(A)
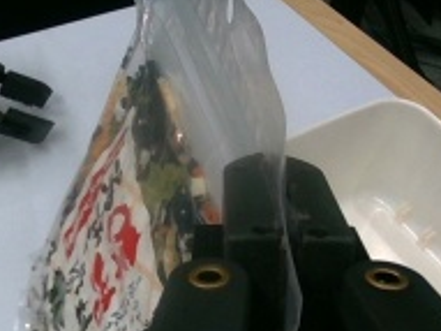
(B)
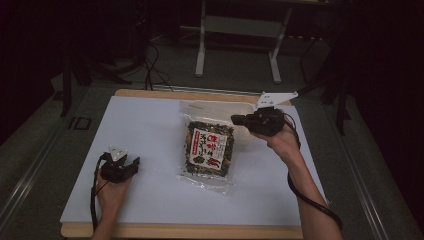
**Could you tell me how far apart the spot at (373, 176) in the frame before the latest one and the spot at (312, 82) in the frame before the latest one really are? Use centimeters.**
about 15.0 cm

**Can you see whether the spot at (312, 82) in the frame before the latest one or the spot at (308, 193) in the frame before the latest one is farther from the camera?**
the spot at (312, 82) in the frame before the latest one

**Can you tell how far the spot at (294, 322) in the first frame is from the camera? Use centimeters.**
about 7.9 cm

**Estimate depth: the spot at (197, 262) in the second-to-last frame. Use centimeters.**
about 7.6 cm

